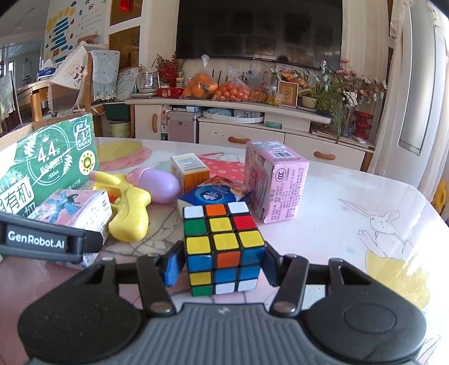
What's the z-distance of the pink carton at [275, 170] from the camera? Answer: About 19.6 centimeters.
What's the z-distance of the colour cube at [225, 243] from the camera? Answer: About 10.8 centimeters.
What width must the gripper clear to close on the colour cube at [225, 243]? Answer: About 4.2 centimeters.
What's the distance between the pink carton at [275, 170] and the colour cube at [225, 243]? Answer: About 11.2 centimeters.
